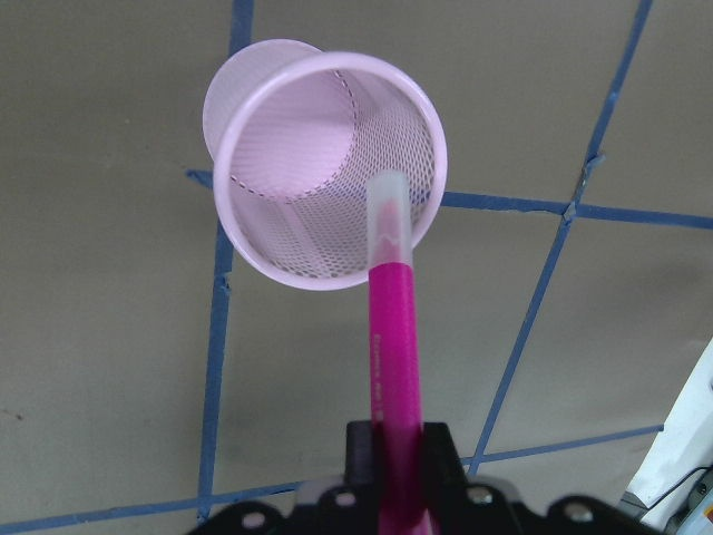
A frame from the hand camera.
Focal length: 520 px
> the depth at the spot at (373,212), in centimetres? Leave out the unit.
18.7
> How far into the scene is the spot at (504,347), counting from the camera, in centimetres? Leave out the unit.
41.4
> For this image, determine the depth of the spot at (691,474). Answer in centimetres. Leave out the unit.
82.4
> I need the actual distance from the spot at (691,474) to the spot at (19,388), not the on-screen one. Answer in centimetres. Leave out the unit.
93.6
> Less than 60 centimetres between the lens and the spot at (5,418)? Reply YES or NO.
YES
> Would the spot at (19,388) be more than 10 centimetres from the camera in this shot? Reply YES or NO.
YES
